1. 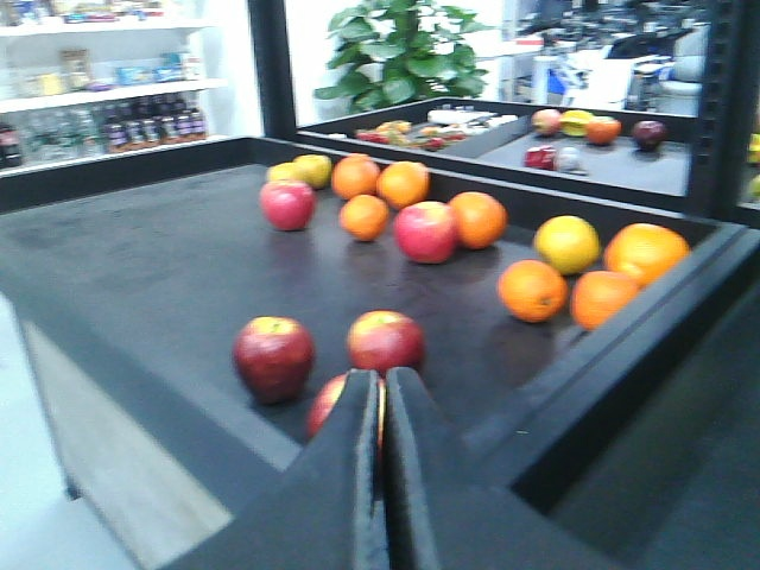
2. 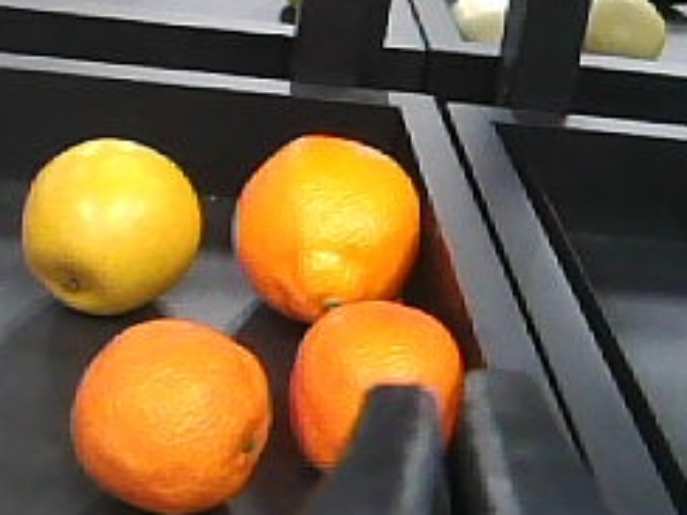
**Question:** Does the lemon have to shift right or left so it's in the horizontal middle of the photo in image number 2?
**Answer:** right

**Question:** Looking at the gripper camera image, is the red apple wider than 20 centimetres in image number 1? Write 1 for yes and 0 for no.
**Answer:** 0

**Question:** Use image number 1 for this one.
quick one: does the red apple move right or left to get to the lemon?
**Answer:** right

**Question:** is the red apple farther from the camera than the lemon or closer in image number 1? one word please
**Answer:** closer

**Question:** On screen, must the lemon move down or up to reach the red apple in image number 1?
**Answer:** down

